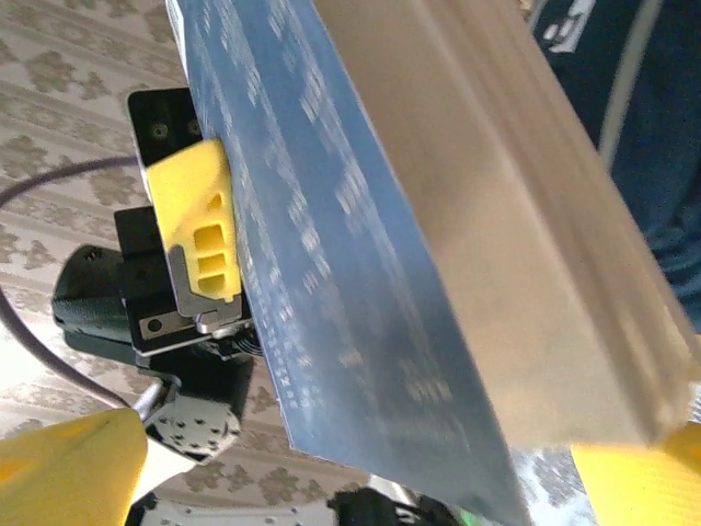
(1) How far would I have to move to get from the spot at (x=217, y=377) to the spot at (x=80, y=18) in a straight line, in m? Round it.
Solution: It's about 0.69m.
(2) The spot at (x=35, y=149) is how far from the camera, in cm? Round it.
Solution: Somewhere near 66cm.
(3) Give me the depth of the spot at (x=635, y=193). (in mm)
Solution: I'd say 270mm.
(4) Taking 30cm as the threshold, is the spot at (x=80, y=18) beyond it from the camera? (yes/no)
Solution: Yes
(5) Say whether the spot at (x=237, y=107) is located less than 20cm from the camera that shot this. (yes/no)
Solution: Yes
